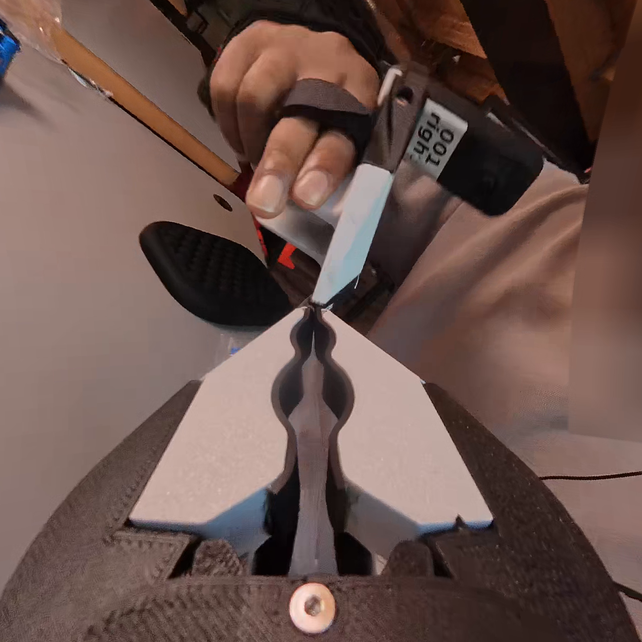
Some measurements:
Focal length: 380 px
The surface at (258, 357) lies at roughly 10 centimeters from the camera.
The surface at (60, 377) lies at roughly 21 centimeters from the camera.
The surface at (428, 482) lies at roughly 7 centimeters from the camera.
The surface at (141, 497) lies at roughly 7 centimeters from the camera.
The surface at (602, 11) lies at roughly 385 centimeters from the camera.
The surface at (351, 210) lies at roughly 16 centimeters from the camera.
